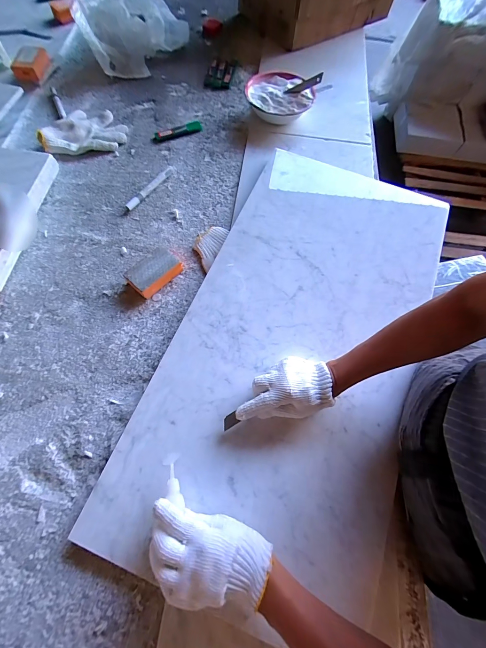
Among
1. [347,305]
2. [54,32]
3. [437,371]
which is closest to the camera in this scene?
[437,371]

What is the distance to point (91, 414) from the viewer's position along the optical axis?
17.56 inches

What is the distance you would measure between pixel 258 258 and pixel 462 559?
19.46 inches

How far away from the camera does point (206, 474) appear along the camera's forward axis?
402mm

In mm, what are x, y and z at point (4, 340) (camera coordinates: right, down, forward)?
(-415, 29, 485)

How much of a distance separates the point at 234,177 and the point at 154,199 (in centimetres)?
18.9

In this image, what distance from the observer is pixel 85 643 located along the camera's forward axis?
347 mm

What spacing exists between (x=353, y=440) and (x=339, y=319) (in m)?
0.199

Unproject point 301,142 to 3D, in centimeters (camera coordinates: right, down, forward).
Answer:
(14.1, -43.9, 67.2)

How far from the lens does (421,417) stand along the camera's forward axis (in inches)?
13.95

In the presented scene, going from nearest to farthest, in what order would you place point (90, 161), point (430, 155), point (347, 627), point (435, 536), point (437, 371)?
point (347, 627) → point (435, 536) → point (437, 371) → point (90, 161) → point (430, 155)

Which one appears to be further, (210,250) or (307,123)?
(307,123)

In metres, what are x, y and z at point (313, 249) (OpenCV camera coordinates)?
(0.138, -0.145, 0.543)

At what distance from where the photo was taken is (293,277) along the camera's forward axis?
1.711ft

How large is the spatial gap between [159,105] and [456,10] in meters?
1.339

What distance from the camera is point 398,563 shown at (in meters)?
0.389

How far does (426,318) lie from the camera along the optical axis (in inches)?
12.98

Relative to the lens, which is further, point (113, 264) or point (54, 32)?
point (54, 32)

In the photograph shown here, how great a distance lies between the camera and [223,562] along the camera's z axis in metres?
0.303

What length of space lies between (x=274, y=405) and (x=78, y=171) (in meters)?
0.675

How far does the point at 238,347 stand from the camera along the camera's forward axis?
1.538ft

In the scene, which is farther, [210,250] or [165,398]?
[210,250]

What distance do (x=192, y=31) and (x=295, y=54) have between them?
37.8cm
